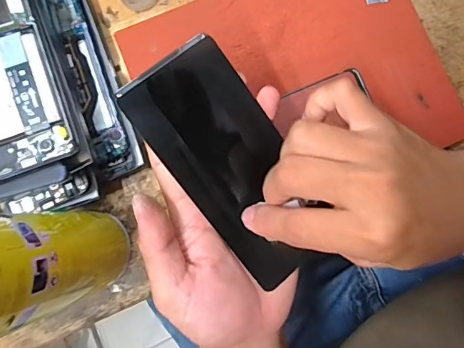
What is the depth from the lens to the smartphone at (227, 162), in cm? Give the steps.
Opposite edges: (157, 62), (302, 264)
Actual span across the view ≈ 16.0 cm
Apparent span = √((302 - 157)² + (264 - 62)²) = 249 px
Focal length ≈ 440 px
Distance = focal length · actual span / apparent span = 440 · 16.0 / 249 = 28.3 cm
